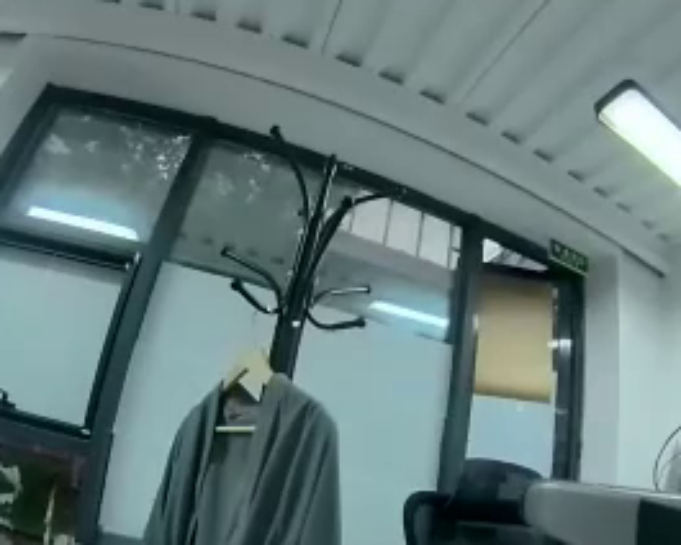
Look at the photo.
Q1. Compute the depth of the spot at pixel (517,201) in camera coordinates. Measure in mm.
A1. 2158 mm

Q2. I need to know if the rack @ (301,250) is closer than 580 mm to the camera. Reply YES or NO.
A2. NO

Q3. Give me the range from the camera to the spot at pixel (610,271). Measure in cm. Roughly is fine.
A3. 222 cm

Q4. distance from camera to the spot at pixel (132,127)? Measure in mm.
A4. 1990 mm

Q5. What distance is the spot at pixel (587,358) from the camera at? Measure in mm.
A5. 2139 mm

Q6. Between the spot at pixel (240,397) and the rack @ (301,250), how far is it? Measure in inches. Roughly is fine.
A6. 12 in

